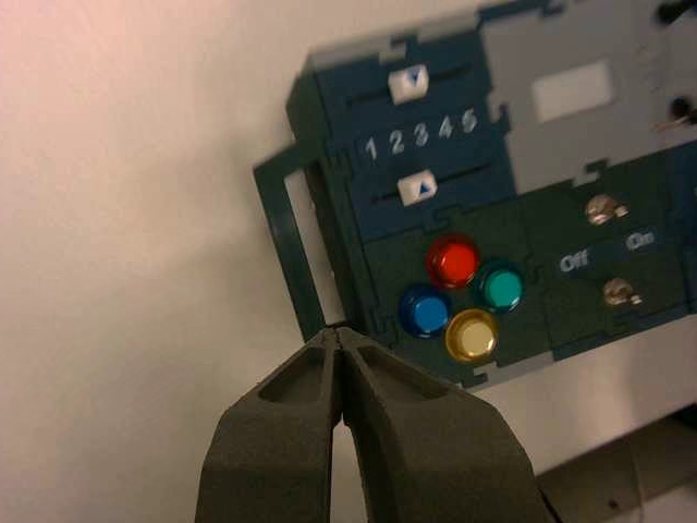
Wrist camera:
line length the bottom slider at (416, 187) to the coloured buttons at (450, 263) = 5 cm
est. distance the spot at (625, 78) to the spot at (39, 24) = 37 cm
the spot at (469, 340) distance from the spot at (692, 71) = 21 cm
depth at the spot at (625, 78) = 30 cm
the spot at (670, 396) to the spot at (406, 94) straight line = 37 cm
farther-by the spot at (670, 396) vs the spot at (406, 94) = 18 cm
